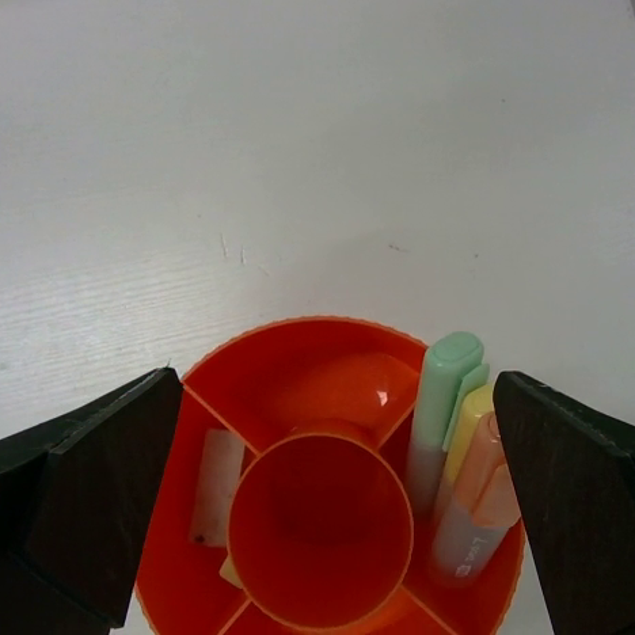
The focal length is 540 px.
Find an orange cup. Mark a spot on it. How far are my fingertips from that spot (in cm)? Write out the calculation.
Where the fingertips would meet: pixel (333, 382), depth ≈ 14.9 cm
Orange cup: pixel (300, 574), depth ≈ 19.1 cm
Forward = object depth - fingertip depth = 19.1 - 14.9 = 4.2 cm
Right of the fingertips ≈ -1.2 cm
Down from the fingertips ≈ 7.5 cm
Total distance = sqrt(forward^2 + right^2 + down^2) = sqrt(4.2^2 + (-1.2)^2 + 7.5^2) = 8.7 cm
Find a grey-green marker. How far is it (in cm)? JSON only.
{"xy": [456, 353], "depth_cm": 16.6}
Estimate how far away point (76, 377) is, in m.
0.30
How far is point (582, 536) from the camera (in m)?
0.10
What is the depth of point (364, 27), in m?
0.34
